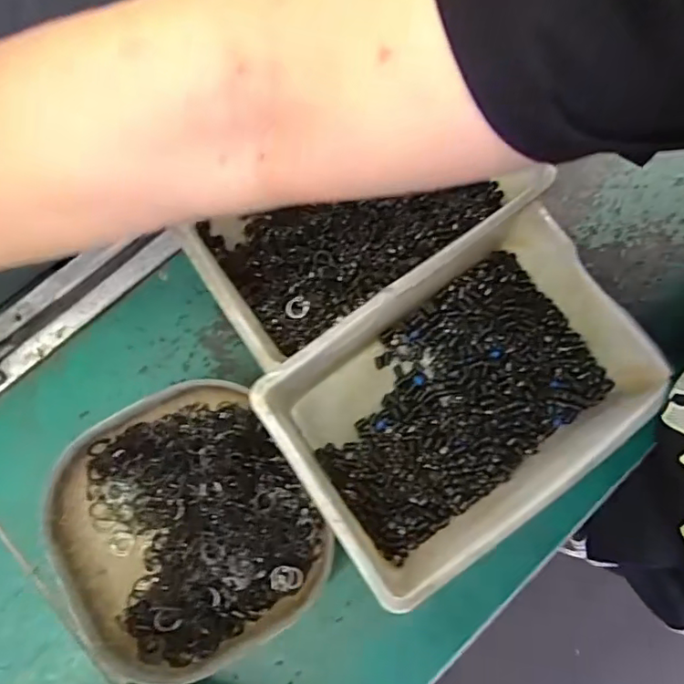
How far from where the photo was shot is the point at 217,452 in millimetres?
322

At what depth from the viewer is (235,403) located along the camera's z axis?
1.102ft

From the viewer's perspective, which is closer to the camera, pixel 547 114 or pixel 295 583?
pixel 547 114

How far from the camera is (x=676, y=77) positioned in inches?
6.50

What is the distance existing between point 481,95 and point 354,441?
21.9cm

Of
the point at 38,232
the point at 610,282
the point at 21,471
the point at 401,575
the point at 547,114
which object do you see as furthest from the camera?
the point at 610,282

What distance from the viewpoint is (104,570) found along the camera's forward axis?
12.46 inches

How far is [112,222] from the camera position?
23.3 centimetres

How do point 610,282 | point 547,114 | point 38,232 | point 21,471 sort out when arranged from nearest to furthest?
point 547,114, point 38,232, point 21,471, point 610,282

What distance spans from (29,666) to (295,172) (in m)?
0.312

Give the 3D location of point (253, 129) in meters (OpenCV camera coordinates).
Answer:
(-0.033, -0.078, 0.204)

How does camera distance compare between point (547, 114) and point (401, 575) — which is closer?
point (547, 114)

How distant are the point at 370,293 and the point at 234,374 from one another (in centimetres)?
10.0

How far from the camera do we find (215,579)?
1.015 feet

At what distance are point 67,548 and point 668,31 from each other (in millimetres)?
353

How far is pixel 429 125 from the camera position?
18.9cm

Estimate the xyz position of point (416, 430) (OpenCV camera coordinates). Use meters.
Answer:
(0.045, 0.054, 0.336)

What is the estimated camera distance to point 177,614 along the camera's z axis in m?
0.304

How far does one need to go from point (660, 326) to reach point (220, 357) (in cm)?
28.4

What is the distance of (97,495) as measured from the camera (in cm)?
32.5

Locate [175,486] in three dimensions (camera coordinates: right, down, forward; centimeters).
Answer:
(-9.8, 8.5, 32.3)

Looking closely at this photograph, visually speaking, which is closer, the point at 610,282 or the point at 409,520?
the point at 409,520

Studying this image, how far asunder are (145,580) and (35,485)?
3.57 inches
